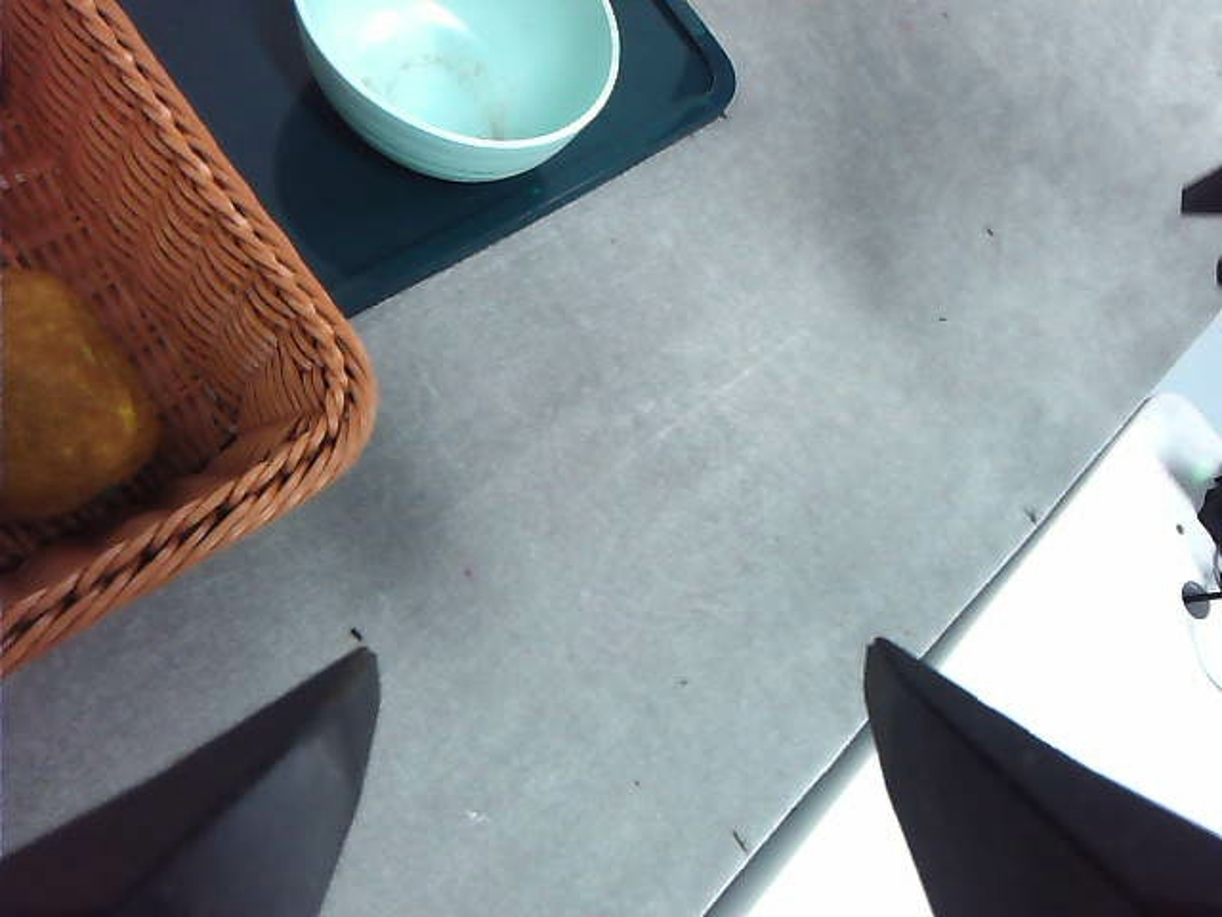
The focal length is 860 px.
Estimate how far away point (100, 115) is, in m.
0.269
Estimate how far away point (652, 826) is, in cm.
31.2
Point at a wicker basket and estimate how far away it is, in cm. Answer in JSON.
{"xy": [231, 344], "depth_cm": 27.6}
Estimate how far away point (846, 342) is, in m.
0.416
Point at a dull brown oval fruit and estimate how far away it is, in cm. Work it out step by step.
Pixel: (58, 409)
Edges: (80, 298), (80, 509)
Size in pixels = 509 - 298 = 211 px
Actual size ≈ 5.9 cm
Distance = focal length × actual size / size in pixels = 860 × 5.9 / 211 = 24.0 cm
